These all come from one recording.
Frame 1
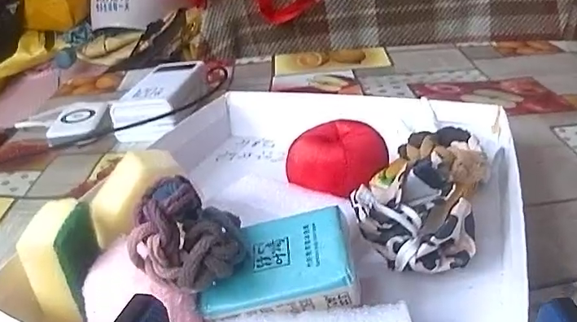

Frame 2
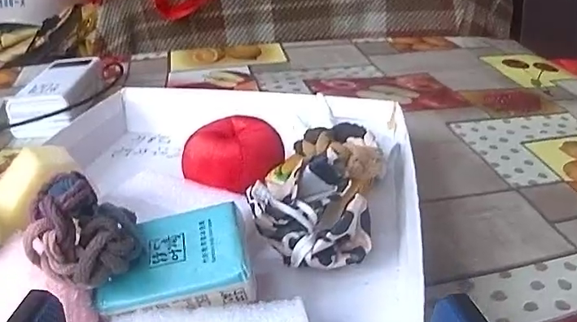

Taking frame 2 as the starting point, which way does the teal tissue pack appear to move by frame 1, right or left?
right

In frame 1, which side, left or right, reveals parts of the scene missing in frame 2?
left

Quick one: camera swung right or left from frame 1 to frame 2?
right

